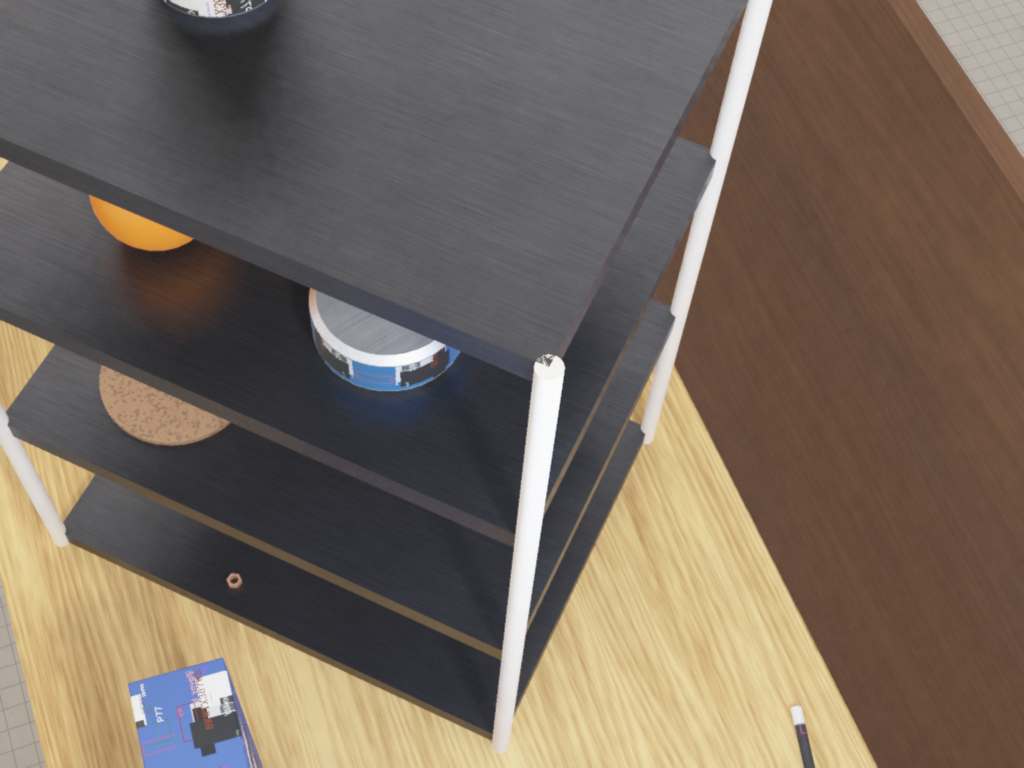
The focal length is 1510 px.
What's the camera's distance to pixel <1002, 437>? Give it in m.

1.129 m

What's the 3D distance pixel <386, 415> to pixel <1001, 531>? Give it in m.

0.584 m

Compare the depth of pixel <403, 417> and pixel <590, 522>; which is closer to the camera?

pixel <403, 417>

What's the depth of pixel <181, 135> in this frame? Give it in m.

0.675 m

